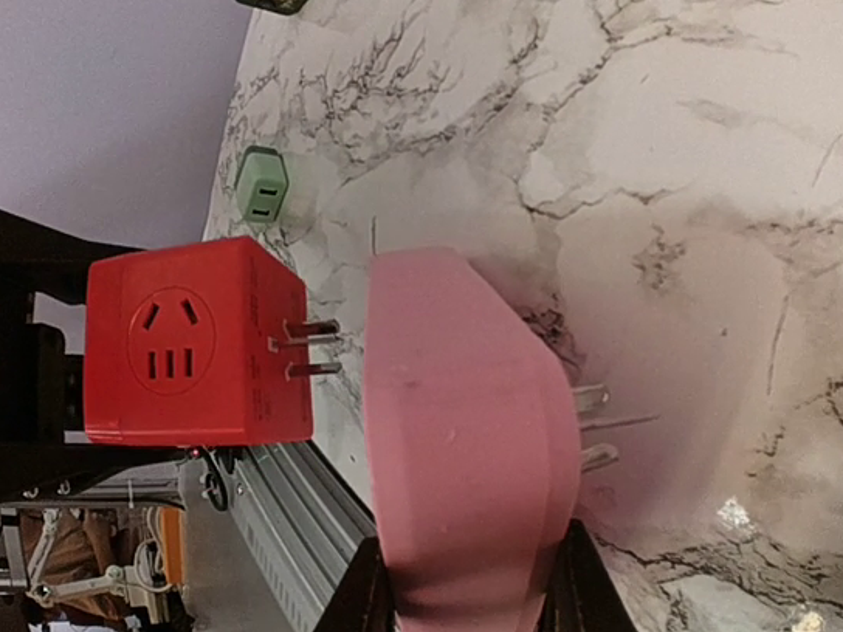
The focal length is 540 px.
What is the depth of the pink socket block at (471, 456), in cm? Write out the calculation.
Actual span: about 2.9 cm
Endpoints: (369, 456), (578, 456)
Apparent span = 578 - 369 = 209 px
Depth = focal length * actual span / apparent span = 540 * 2.9 / 209 = 7.5 cm
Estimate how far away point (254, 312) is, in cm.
14.2
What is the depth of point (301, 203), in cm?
33.4
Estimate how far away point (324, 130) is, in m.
0.32
